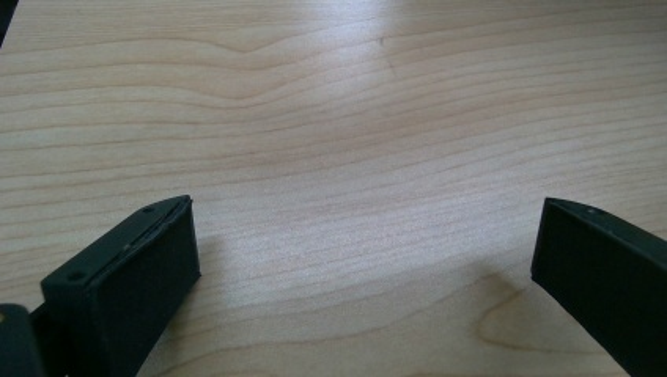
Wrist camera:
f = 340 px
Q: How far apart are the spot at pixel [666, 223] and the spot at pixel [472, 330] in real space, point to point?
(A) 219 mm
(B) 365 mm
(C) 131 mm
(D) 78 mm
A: D
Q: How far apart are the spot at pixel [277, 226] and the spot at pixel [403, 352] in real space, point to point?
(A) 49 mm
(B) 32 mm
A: A
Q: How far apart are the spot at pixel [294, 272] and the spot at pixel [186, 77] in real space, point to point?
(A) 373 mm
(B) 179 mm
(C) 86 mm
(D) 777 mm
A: C
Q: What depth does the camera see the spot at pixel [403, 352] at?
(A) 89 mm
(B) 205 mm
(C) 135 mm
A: A
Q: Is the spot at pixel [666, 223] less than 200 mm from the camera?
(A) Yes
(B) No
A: A
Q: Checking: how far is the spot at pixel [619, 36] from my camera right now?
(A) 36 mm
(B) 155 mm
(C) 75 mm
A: B
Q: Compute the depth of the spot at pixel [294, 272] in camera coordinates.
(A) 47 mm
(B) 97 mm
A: B
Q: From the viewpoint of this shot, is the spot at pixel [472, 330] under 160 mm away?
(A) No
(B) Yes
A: B
